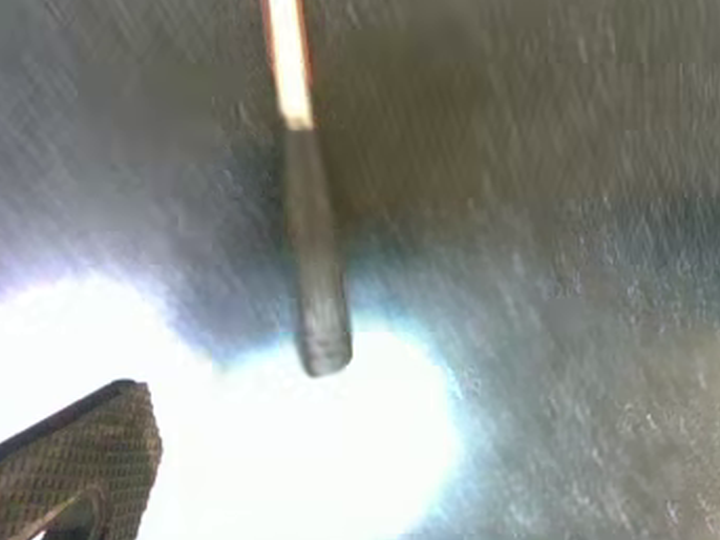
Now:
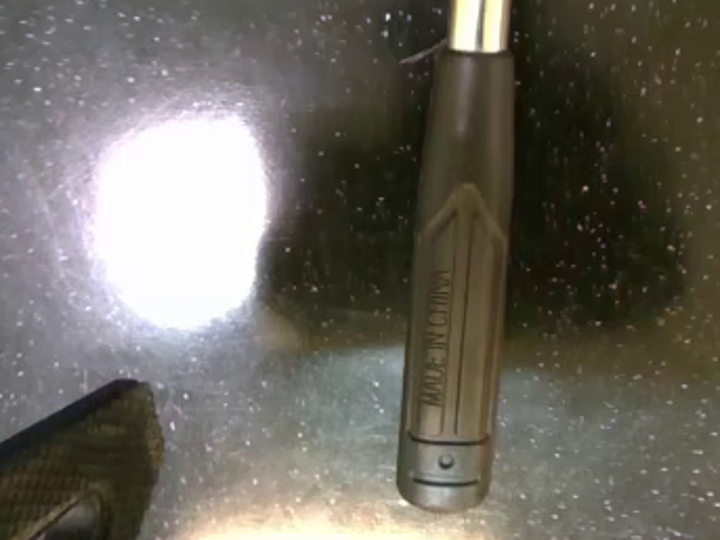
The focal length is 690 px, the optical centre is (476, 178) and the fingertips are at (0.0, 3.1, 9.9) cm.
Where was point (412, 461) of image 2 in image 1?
[304, 348]
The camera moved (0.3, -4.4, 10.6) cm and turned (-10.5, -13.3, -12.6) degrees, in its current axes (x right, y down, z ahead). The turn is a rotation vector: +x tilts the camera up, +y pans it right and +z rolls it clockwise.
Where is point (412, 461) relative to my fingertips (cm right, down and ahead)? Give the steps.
Match in image 1: (304, 348)
Lens distortion: small
Without the rotation = (304, 348) rotated by (10.5, 13.3, 12.6) degrees = (451, 193)
Shift in y = 193 - 461 = -268 px
Pixels from centre = 193 - 178 = 15 px
Depth = (focal length · move down - pixels from centre · move ahead) / shift = (690 · (-4.4) - 15 · 10.6) / (-268) = (-3036 - 159) / (-268) = -3195 / (-268) = 11.9 cm
Right of the camera = (x - centre x) · depth / focal length = (412 - 476) · 11.9 / 690 = -1.1 cm
Down from the camera = (y - centre y) · depth / focal length = (461 - 178) · 11.9 / 690 = 4.9 cm
Offset = (right, down, depth) - fingertips = (-1.1, 4.9, 11.9) - (0.0, 3.1, 9.9) = (-1.1, 1.8, 2.0) cm
Between the fingers? no
